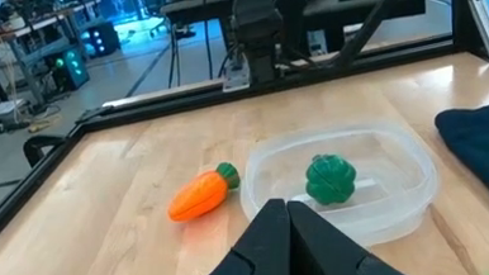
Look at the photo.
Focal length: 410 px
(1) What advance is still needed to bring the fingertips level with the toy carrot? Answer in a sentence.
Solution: The toy carrot is 12.0 inches ahead.
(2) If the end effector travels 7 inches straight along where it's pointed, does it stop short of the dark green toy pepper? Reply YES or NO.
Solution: YES
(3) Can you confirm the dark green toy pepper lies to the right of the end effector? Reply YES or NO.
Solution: YES
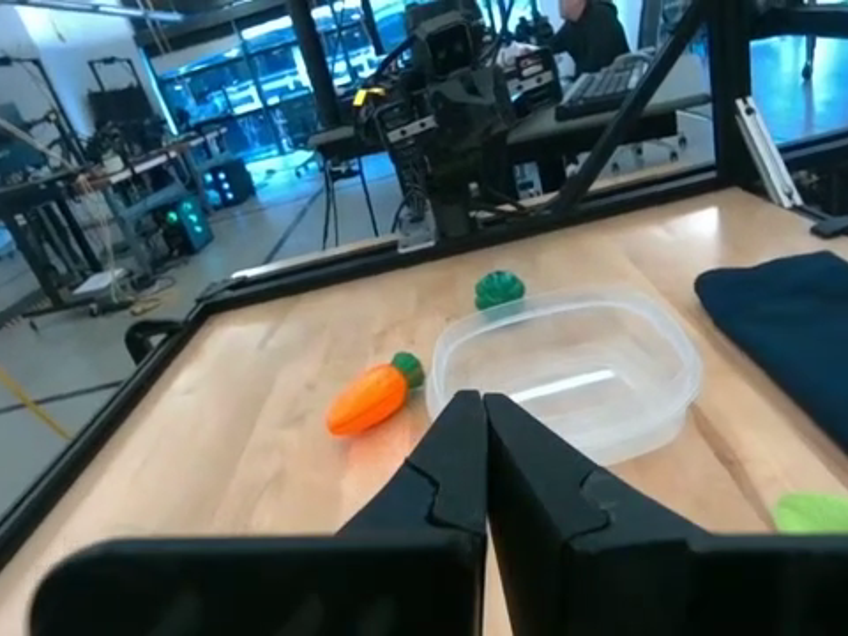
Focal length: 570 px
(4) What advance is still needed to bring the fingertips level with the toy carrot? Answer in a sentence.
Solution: The toy carrot is 11.9 inches ahead.
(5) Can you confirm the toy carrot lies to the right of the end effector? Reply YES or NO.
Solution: NO
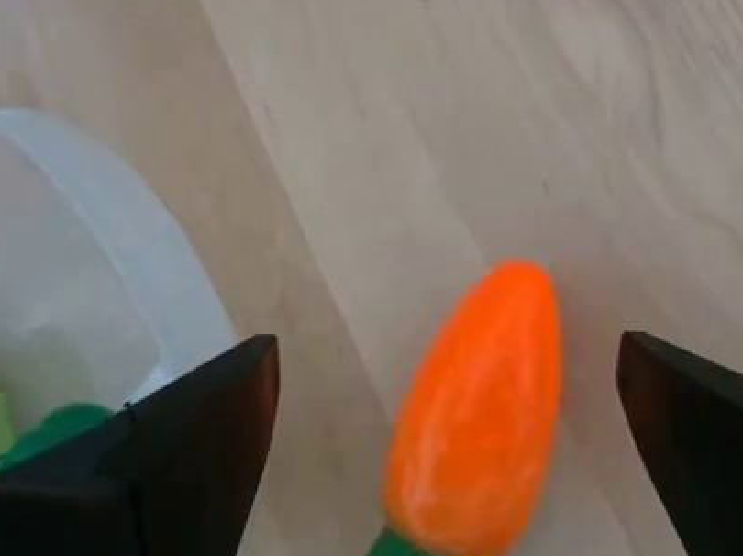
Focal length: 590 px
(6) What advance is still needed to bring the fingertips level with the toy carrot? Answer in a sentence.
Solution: The toy carrot is 0.6 inches ahead.
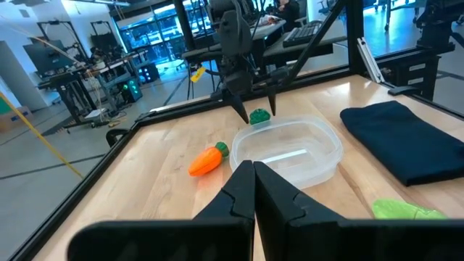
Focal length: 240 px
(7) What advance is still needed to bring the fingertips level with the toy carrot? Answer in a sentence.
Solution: The toy carrot is 12.0 inches ahead.
